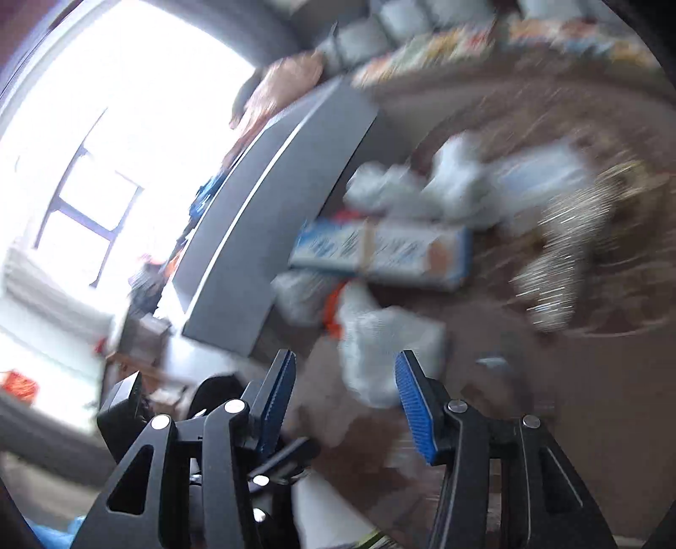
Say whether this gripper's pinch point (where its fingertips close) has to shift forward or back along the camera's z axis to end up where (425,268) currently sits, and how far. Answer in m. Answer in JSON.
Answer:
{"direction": "forward", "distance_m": 0.059}

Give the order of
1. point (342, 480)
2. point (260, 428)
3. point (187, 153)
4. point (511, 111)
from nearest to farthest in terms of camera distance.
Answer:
point (260, 428) → point (342, 480) → point (511, 111) → point (187, 153)

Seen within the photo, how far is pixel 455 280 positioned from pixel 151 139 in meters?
3.379

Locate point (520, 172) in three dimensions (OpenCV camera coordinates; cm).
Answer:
(14.6, -9.6, 16.0)

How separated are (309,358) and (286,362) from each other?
160 mm

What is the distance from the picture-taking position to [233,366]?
34.0 cm

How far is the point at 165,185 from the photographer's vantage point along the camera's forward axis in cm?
231.9

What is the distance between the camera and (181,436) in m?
0.061

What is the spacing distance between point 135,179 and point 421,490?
132.12 inches

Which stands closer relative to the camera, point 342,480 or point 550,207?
point 550,207

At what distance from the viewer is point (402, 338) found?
7.26 inches

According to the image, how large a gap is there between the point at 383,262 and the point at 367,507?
7.84 inches

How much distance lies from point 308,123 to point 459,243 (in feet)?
0.994

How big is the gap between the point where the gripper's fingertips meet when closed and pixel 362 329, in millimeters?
59

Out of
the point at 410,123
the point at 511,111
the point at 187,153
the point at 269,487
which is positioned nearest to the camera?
the point at 269,487

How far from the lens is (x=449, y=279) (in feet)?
0.603

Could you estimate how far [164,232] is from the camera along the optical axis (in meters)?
2.463

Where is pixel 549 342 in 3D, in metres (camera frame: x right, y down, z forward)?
(0.141, 0.036, 0.133)

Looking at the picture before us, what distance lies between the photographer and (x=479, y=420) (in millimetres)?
65

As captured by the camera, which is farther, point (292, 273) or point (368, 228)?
point (292, 273)

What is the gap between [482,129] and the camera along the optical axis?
246 mm

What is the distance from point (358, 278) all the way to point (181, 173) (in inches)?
126.58

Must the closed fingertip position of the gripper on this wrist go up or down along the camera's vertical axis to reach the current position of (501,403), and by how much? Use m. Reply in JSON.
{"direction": "down", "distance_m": 0.039}

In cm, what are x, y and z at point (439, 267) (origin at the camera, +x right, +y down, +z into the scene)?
(7.3, -1.7, 18.6)

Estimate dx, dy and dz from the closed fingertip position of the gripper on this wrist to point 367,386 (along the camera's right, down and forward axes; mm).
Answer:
(17, 33, 51)

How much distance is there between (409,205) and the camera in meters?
0.205

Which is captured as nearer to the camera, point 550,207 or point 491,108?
point 550,207
